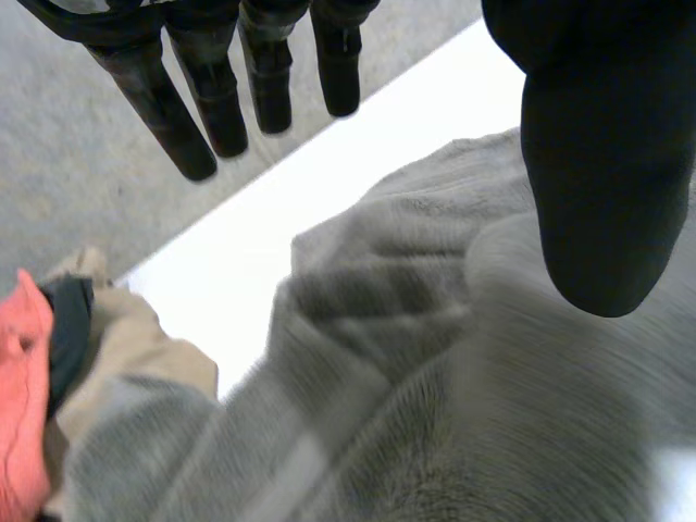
Would you say pixel 388,144 lies more than 30 centimeters from where the camera is? -> Yes.
From where this photo was taken, how far away is pixel 330,144? Round it. -> Pixel 330,144 sits about 63 centimeters away.
Can you tell how far pixel 145,253 is from the camera? Round it. -> It's roughly 66 centimeters from the lens.
the depth at pixel 135,347? Round it. -> Maybe 32 centimeters.
Pixel 406,69 — depth? Round it. -> About 73 centimeters.
Is it pixel 210,215 or pixel 400,143 that's farther from the camera? -> pixel 210,215
